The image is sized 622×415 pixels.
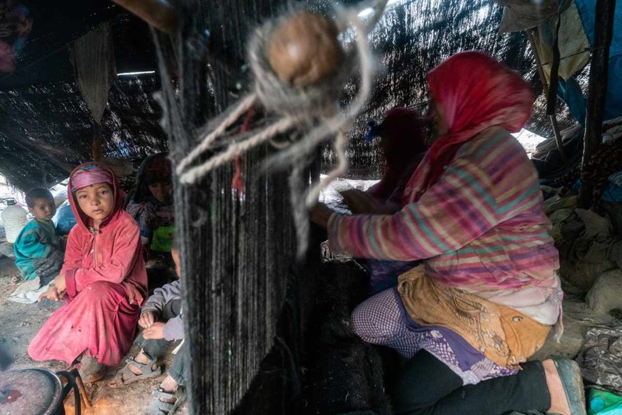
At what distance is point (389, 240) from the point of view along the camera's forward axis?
129 cm

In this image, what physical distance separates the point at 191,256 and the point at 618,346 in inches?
117

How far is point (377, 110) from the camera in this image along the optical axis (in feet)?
17.9

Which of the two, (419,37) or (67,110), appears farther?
(67,110)

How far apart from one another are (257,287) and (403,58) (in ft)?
14.0

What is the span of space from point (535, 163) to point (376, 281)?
4620 mm

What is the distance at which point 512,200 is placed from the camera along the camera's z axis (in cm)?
123

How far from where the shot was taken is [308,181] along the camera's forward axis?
1.52 meters

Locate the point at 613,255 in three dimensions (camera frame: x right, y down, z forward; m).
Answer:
(2.75, 0.44, 2.79)

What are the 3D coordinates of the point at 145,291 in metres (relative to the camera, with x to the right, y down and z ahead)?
(-1.31, 0.67, 2.44)

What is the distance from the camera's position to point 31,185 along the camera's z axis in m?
6.14

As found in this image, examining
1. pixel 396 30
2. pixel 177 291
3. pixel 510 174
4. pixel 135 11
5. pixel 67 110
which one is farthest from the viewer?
pixel 67 110

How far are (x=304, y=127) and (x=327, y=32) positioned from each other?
0.25m

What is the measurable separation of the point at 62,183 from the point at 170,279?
6.20m

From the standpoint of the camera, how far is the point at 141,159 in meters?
6.05

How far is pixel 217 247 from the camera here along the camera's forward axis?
0.75m

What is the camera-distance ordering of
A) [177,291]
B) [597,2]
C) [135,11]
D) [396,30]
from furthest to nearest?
[396,30]
[597,2]
[177,291]
[135,11]

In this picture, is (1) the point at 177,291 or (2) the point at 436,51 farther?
(2) the point at 436,51

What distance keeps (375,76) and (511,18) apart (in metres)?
2.01

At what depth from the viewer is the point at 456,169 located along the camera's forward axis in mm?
1234

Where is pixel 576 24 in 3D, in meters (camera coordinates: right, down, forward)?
(2.95, -2.04, 3.41)

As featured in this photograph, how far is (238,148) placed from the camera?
21.7 inches
